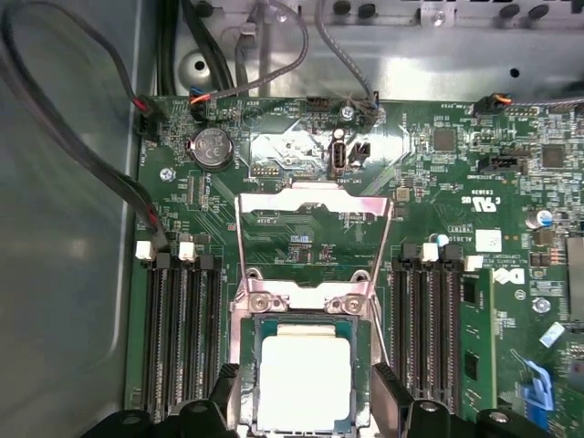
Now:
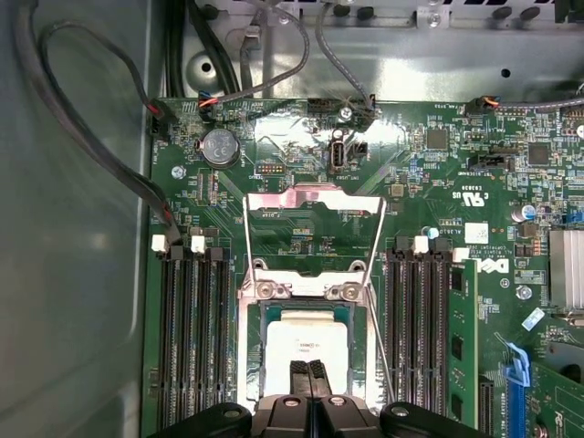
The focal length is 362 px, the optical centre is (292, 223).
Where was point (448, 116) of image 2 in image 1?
[456, 116]
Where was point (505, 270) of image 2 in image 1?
[521, 281]
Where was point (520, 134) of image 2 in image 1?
[532, 135]
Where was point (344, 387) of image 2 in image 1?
[347, 410]
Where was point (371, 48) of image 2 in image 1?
[374, 47]
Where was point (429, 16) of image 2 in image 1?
[433, 14]
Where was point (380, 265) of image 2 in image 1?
[385, 275]
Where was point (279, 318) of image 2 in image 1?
[275, 334]
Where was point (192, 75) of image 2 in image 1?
[184, 74]
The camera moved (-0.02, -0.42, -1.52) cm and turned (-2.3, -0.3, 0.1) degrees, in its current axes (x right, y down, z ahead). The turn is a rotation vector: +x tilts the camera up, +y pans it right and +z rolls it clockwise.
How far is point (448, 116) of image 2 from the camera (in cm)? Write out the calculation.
Match in image 1: (456, 116)
Lens distortion: small
With the camera's turn undone = (456, 116) rotated by (2.3, 0.3, -0.1) degrees = (460, 99)
Parallax in y = 99 - 116 = -17 px
Pixels from centre = 99 - 223 = -124 px
Depth = (focal length * move down - pixels from centre * move ahead) / parallax = (362 * (-0.42) - (-124) * (-1.52)) / (-17) = (-152.04 - 188.48) / (-17) = -340.52 / (-17) = 20.0 cm
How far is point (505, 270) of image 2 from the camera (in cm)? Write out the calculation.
Match in image 1: (521, 281)
Lens distortion: small
With the camera's turn undone = (521, 281) rotated by (2.3, 0.3, -0.1) degrees = (522, 266)
Parallax in x = 522 - 505 = 17 px
Pixels from centre = 522 - 292 = 230 px
Depth = (focal length * move right - pixels from centre * move ahead) / parallax = (362 * (-0.02) - 230 * (-1.52)) / 17 = (-7.24 - (-349.6)) / 17 = 342.36 / 17 = 20.1 cm
